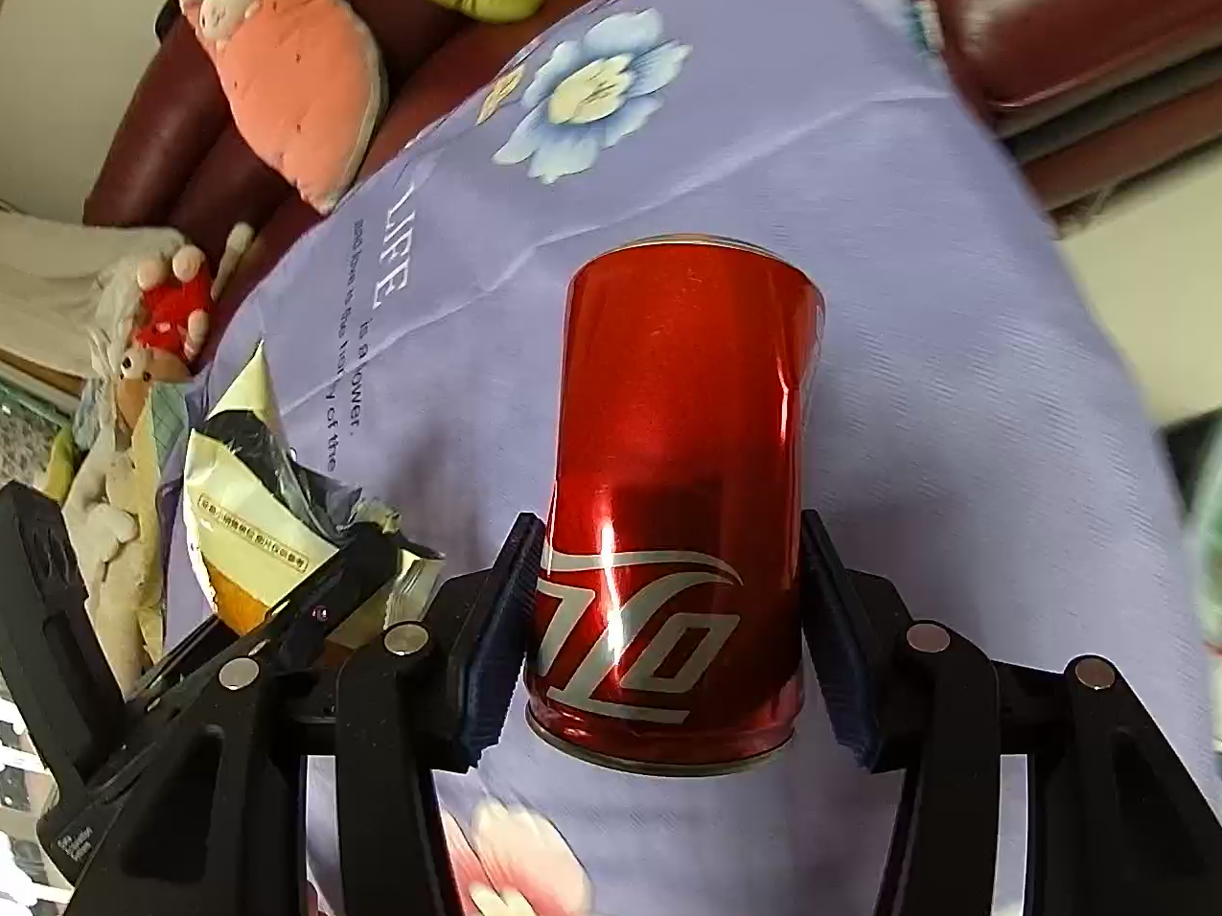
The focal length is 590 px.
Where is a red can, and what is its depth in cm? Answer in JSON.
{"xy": [668, 589], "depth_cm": 8.7}
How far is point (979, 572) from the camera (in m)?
0.15
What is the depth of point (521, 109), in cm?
36.4
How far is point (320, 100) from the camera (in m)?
0.66
